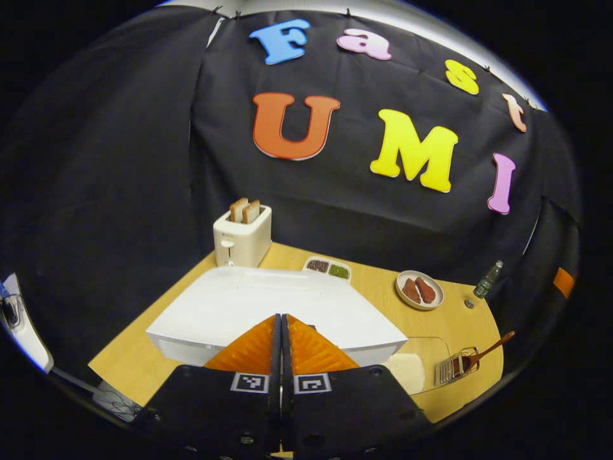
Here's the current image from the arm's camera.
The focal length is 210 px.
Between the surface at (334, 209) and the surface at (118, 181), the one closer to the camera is the surface at (118, 181).
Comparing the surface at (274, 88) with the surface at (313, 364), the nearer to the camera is the surface at (313, 364).
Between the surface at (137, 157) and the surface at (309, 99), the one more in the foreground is the surface at (137, 157).
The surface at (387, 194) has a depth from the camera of 27.2 inches.
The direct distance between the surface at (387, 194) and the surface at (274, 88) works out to 23.7 inches.
